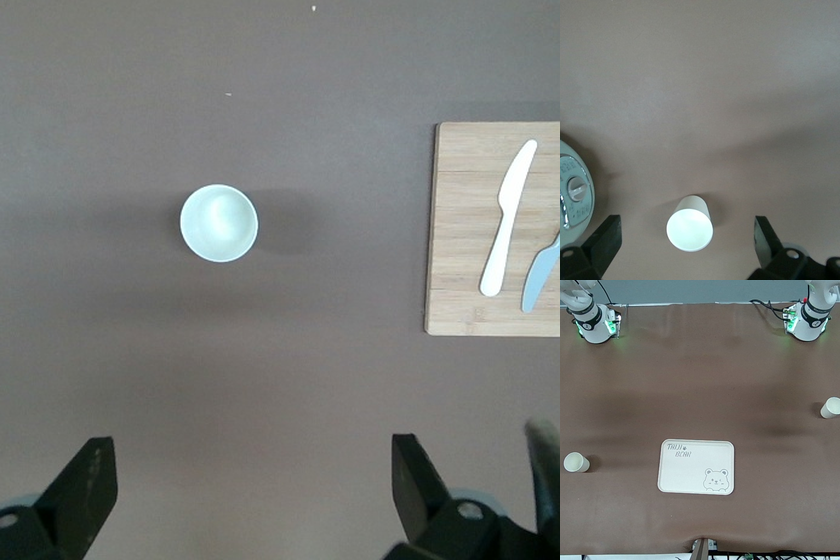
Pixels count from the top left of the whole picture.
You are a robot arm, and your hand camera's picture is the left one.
The fingertips would draw even with the white knife located at (x=507, y=217) after a forward move of 0.356 m.
In the wrist camera view, aligning the jaws with the white knife located at (x=507, y=217) takes a move of 0.258 m to the right and 0.077 m up.
